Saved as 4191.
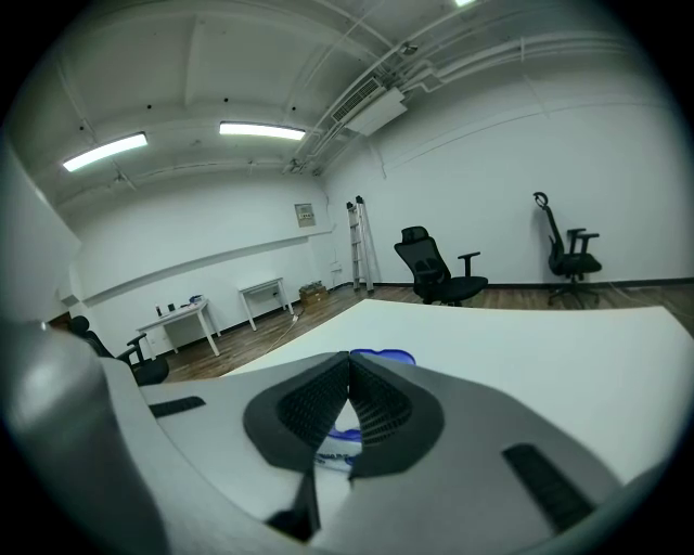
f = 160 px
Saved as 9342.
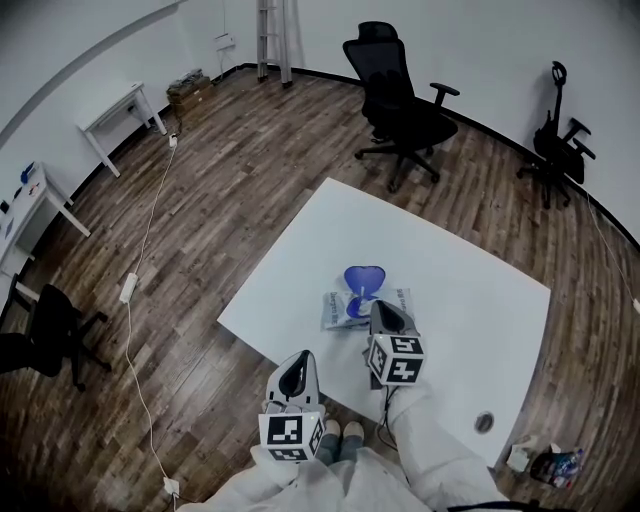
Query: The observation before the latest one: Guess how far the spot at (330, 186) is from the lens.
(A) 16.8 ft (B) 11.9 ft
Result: (B) 11.9 ft
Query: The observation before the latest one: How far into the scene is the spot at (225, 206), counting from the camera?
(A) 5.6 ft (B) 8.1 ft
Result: (B) 8.1 ft
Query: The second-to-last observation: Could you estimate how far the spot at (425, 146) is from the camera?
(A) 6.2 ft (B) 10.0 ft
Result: (A) 6.2 ft
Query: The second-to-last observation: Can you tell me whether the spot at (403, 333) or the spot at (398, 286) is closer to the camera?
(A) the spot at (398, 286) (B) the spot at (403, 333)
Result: (B) the spot at (403, 333)
